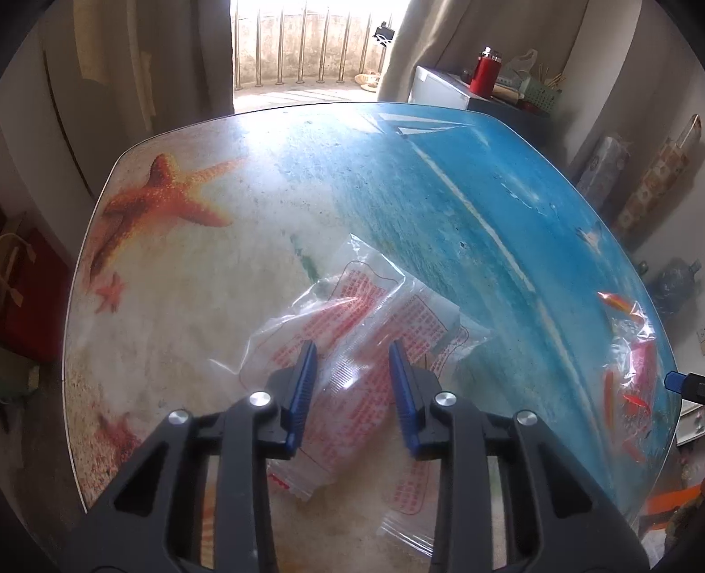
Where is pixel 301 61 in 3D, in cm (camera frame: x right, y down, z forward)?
(-35.6, -154.0, 139.3)

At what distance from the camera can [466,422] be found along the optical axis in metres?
0.07

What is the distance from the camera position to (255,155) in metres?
0.21

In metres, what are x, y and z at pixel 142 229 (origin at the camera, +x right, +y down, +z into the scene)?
(-0.157, -0.041, 0.158)

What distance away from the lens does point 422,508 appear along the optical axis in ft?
0.32

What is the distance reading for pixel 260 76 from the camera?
55.34 inches

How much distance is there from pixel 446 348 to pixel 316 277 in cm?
8.1

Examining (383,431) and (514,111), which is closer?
(383,431)

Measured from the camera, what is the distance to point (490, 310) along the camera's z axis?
159 millimetres

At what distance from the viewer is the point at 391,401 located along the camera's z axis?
0.12 meters

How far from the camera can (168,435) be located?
0.06 meters

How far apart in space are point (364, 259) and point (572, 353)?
0.17 m

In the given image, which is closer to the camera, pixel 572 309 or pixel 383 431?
pixel 383 431

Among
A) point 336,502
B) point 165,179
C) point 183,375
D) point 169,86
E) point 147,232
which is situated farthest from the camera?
point 169,86

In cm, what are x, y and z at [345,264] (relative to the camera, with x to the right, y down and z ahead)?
(-0.4, -1.3, 16.2)

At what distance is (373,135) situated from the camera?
0.25 meters

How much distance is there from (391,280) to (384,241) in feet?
0.13

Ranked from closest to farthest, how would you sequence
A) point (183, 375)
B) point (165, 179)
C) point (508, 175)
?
point (183, 375)
point (165, 179)
point (508, 175)

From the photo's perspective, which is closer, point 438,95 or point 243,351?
point 243,351

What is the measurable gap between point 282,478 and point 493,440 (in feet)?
0.28

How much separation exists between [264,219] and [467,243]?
5.67 inches

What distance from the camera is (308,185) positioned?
19.8 centimetres

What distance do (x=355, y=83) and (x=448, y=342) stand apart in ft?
6.97
